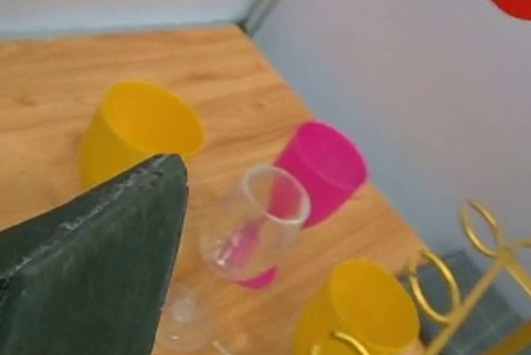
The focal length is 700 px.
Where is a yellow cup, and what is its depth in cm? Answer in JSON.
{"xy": [139, 122], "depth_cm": 57.6}
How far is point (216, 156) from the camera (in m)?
0.817
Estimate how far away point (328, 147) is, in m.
0.690
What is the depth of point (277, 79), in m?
1.025
